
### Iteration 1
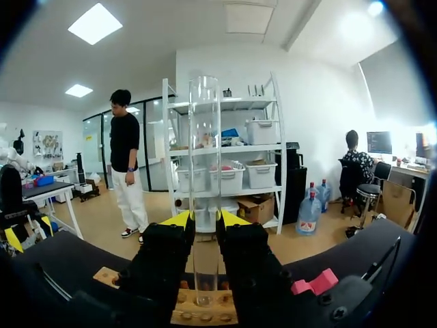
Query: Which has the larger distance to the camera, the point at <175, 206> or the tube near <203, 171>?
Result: The point at <175, 206>

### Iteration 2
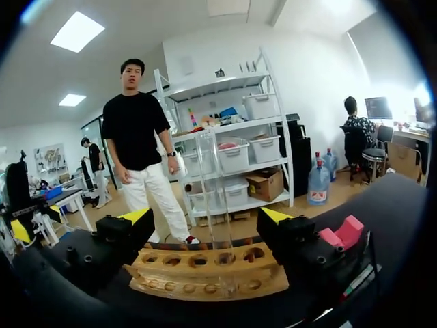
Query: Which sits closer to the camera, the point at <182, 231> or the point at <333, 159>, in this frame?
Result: The point at <182, 231>
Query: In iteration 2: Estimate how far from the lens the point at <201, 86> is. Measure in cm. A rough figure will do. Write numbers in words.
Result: One hundred thirty-six centimetres
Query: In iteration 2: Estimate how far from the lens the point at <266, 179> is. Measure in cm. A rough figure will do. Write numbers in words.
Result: One hundred twenty-nine centimetres
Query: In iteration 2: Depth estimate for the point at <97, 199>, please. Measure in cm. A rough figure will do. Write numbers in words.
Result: Two hundred sixty-nine centimetres
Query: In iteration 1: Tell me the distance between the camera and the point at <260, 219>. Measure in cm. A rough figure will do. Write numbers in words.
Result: One hundred thirty-one centimetres
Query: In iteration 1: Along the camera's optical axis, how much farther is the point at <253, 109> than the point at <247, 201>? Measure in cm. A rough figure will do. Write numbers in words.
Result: Thirty-two centimetres
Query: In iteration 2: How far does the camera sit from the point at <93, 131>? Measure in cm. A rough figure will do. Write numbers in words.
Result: Three hundred forty-nine centimetres
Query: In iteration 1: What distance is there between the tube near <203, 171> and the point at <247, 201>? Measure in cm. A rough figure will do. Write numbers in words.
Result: One hundred forty-one centimetres
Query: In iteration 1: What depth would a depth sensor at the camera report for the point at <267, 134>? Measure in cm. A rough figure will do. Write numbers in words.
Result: One hundred twenty-seven centimetres
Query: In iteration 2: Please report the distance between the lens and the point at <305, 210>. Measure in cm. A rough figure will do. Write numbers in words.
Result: One hundred twenty-three centimetres
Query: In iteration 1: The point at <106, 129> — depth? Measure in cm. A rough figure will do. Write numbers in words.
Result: Three hundred forty-three centimetres
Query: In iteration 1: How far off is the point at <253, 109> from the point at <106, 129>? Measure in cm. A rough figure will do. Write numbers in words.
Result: Four hundred centimetres
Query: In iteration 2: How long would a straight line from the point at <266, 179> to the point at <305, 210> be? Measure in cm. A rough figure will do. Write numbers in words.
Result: Sixty-one centimetres
